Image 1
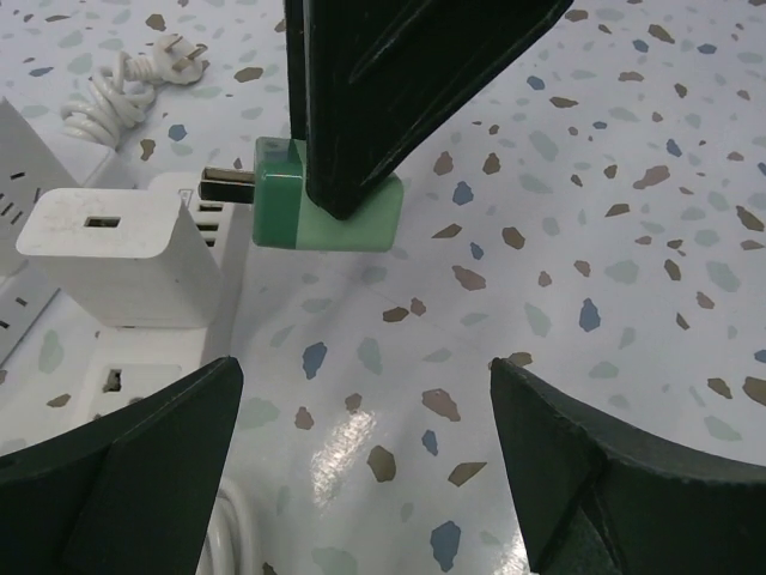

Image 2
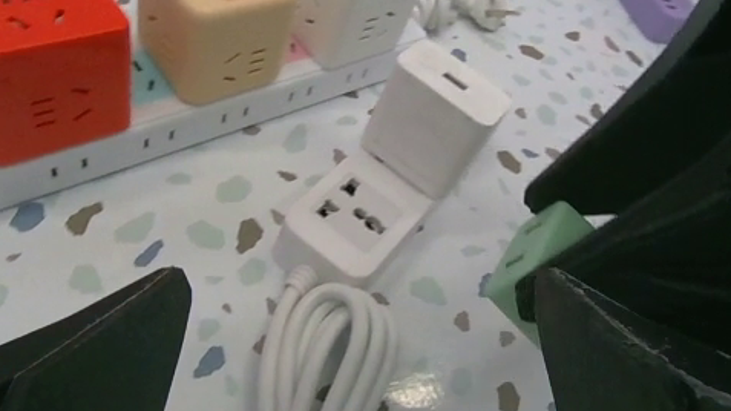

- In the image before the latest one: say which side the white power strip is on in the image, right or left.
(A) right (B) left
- (B)
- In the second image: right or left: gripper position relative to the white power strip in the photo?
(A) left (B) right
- (B)
